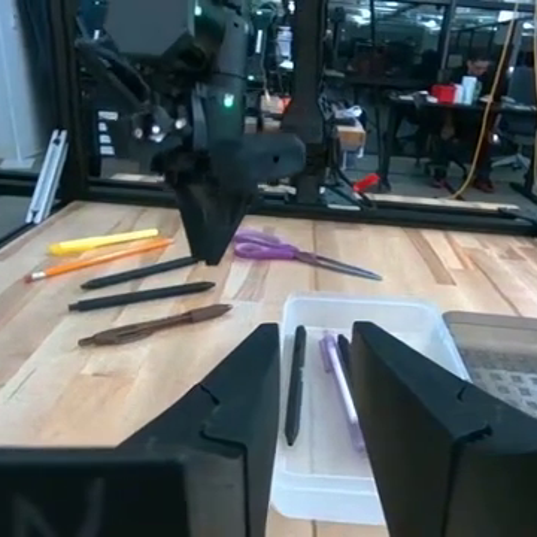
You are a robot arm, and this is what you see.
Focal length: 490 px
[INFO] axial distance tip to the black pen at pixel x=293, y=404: 19 cm
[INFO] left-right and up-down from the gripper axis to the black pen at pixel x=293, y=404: left by 0 cm; down by 15 cm
